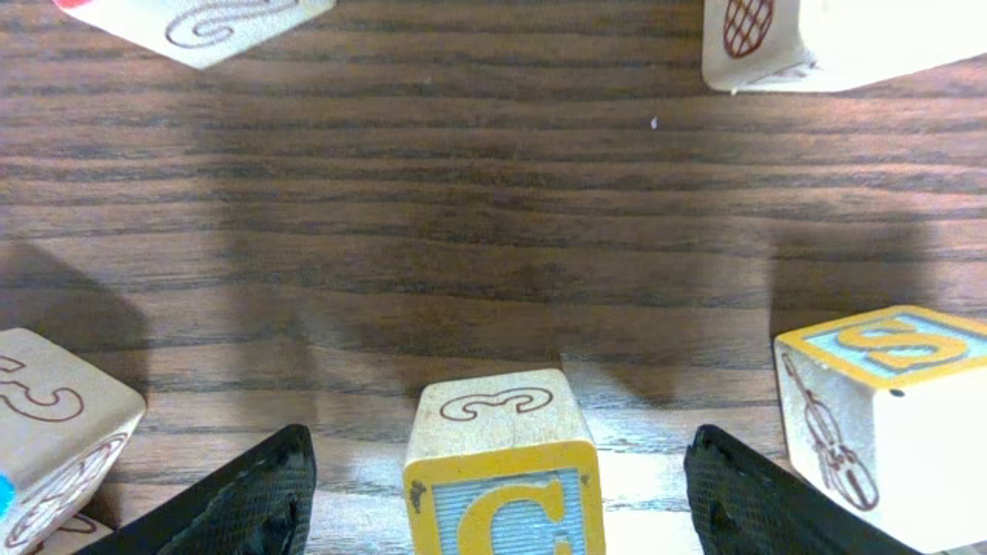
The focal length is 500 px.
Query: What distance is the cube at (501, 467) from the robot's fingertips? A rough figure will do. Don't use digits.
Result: twenty-two millimetres
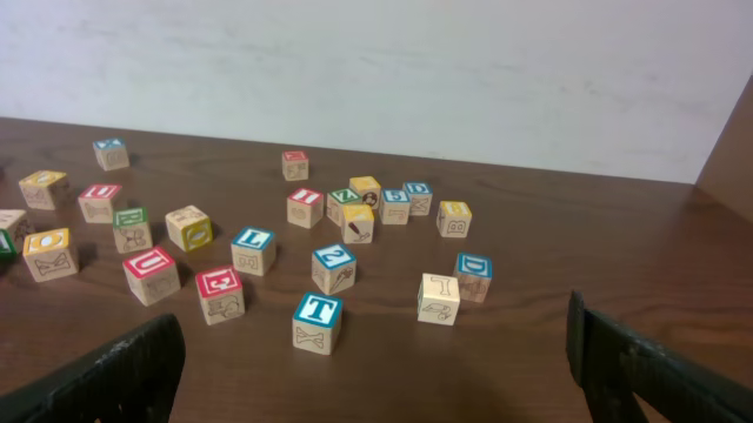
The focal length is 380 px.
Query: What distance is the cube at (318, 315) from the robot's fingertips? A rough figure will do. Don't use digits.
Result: one hundred ninety-three millimetres
